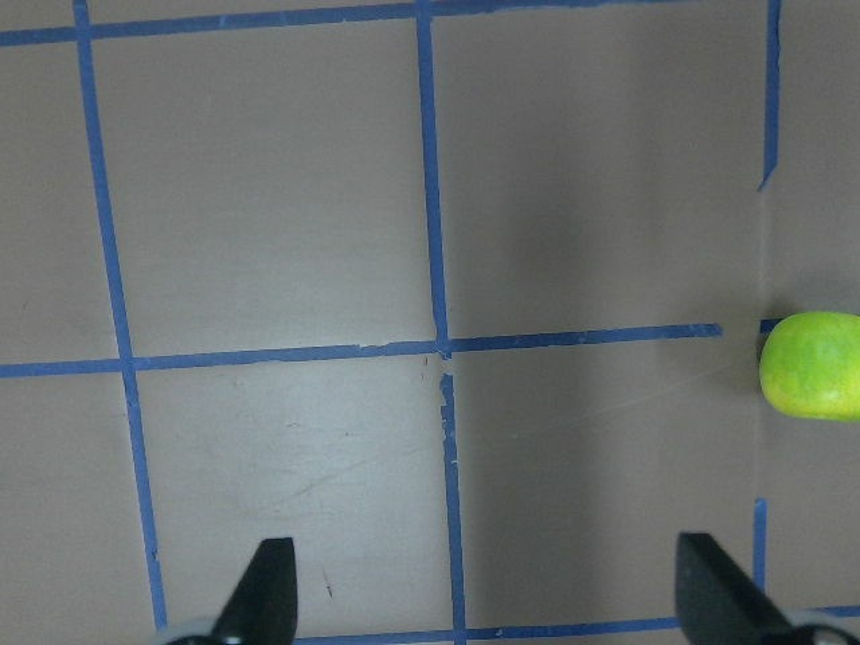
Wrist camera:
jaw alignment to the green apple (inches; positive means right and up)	(9.1, 0.4)
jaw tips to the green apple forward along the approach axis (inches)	9.9
